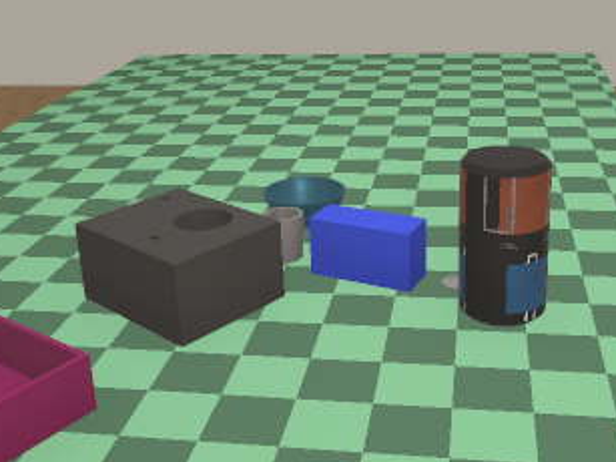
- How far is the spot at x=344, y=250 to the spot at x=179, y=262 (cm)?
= 15.6
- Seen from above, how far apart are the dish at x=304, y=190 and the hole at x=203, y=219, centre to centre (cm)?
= 17.5
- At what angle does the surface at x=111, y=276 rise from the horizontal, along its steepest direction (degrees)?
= 90
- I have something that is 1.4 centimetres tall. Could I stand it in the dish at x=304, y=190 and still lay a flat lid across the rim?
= yes
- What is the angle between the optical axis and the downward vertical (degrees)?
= 68
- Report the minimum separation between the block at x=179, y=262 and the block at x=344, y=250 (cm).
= 4.4
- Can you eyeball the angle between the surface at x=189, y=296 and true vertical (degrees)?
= 0
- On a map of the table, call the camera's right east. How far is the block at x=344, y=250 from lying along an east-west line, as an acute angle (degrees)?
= 29
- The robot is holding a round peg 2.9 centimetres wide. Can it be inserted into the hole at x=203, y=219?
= yes
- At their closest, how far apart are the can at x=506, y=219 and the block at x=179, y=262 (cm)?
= 13.9
